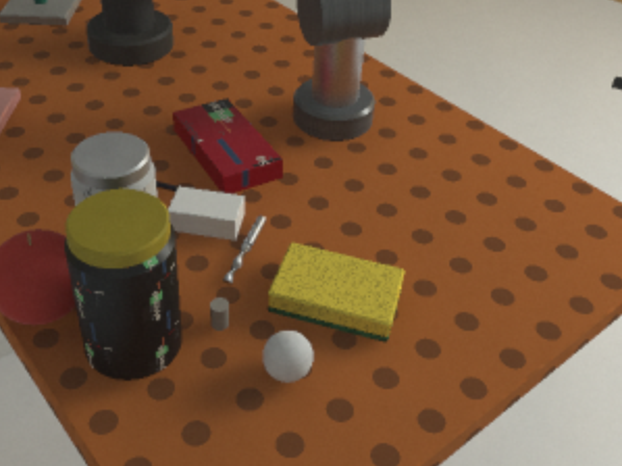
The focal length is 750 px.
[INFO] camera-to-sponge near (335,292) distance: 64.3 cm.
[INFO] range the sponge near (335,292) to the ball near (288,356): 9.0 cm.
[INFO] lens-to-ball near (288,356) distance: 57.5 cm.
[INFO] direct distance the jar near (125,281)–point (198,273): 17.2 cm.
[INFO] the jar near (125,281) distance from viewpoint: 51.3 cm.
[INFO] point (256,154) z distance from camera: 78.0 cm.
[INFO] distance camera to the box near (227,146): 78.8 cm.
